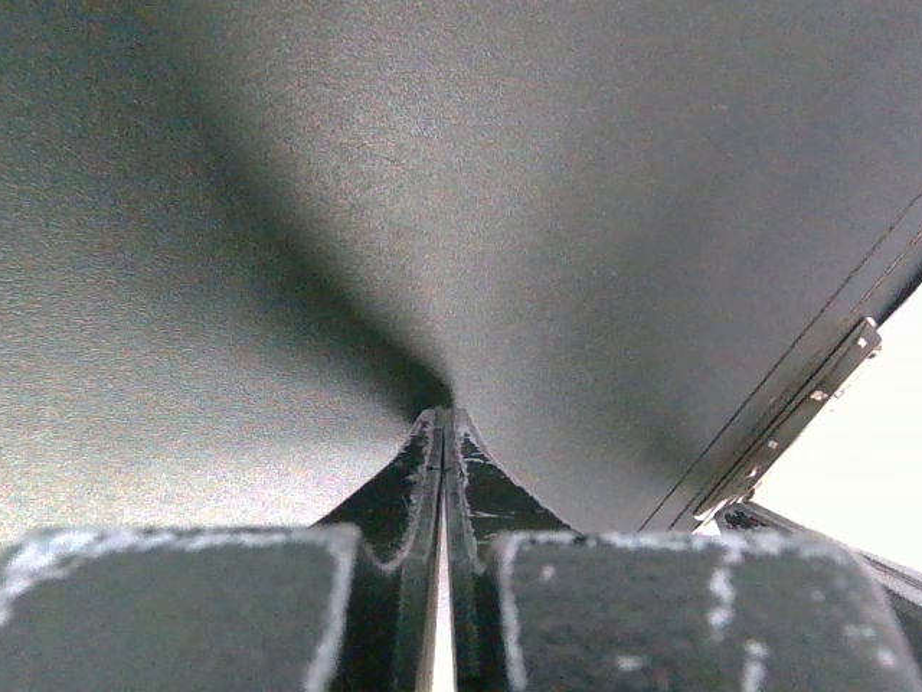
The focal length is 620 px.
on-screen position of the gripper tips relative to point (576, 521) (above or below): above
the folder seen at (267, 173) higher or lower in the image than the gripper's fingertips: higher
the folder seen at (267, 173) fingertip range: 7.4 cm
